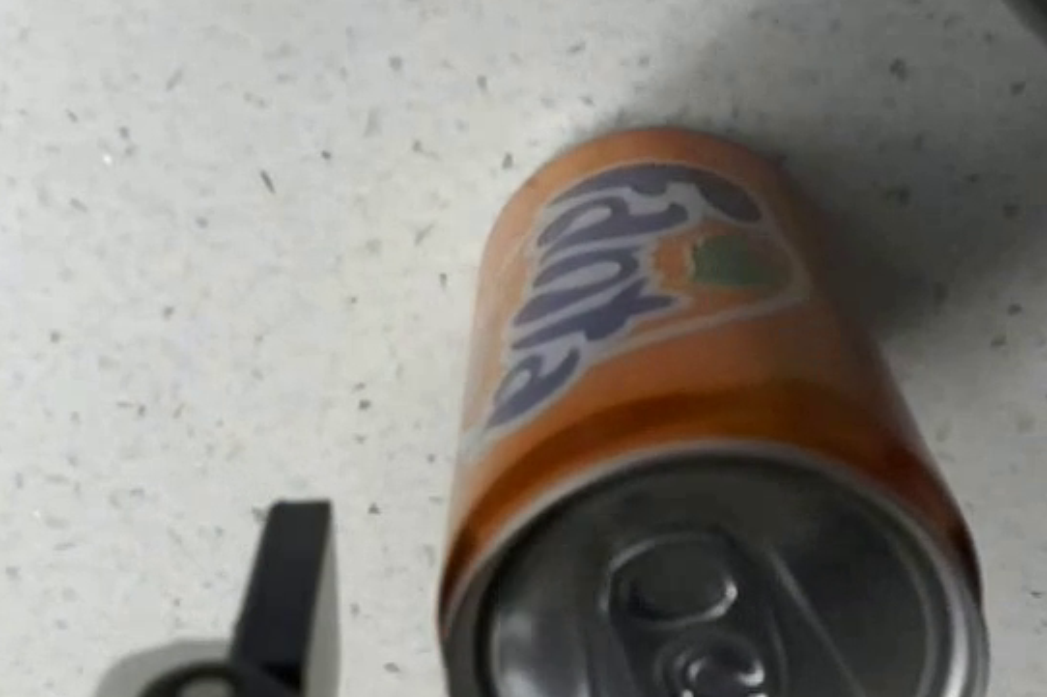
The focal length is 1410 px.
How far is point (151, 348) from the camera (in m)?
0.25
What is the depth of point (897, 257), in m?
0.23
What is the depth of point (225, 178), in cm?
23.1
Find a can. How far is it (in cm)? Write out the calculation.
Pixel: (709, 576)
Endpoints: (451, 524), (935, 469)
Size in pixels = √((935 − 451)² + (524 − 469)²) = 487 px
True size ≈ 4.8 cm
Distance = focal length × true size ÷ size in pixels = 1410 × 4.8 ÷ 487 = 13.9 cm
